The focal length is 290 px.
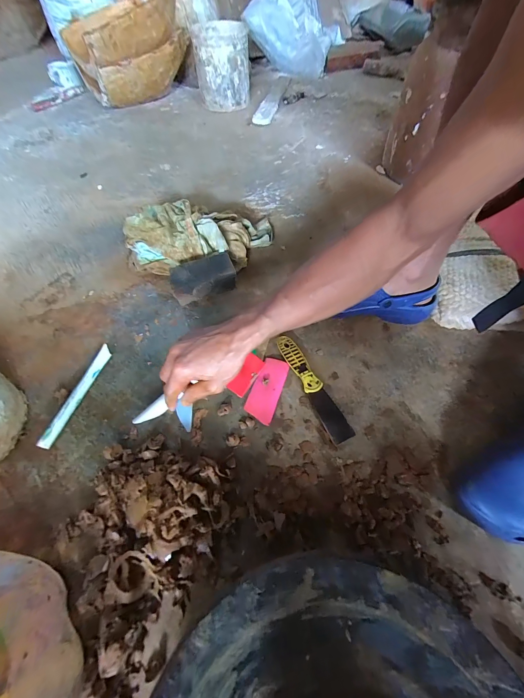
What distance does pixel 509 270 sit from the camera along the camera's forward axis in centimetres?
53.4

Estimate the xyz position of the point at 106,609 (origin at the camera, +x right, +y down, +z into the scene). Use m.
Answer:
(-0.165, 0.277, 0.304)

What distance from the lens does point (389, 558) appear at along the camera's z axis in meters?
0.342

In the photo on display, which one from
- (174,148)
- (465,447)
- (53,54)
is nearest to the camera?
(465,447)

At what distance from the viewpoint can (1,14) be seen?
1.362 m

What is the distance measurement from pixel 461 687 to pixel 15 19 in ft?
8.396

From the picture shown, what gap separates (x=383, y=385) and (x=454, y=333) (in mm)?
176

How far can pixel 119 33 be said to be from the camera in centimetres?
82.1

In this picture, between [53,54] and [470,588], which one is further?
[53,54]

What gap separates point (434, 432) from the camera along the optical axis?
1.387 feet

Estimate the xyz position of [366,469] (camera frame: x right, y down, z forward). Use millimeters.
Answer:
(144, 167, 396)

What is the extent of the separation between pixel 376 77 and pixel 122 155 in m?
0.996

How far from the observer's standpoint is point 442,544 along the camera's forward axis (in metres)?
0.352

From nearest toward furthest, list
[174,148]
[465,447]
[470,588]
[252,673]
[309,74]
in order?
[252,673] → [470,588] → [465,447] → [174,148] → [309,74]

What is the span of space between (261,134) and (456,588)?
1.109m

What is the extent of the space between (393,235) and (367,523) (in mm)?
346

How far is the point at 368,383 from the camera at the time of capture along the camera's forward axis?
0.465 metres

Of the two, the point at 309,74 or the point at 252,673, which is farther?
the point at 309,74

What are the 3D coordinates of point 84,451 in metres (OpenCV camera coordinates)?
(-0.258, 0.149, 0.413)

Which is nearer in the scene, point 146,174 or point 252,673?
point 252,673

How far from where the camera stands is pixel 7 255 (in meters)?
0.621

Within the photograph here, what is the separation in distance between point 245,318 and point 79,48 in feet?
3.798

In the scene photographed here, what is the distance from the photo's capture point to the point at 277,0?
1.021 m
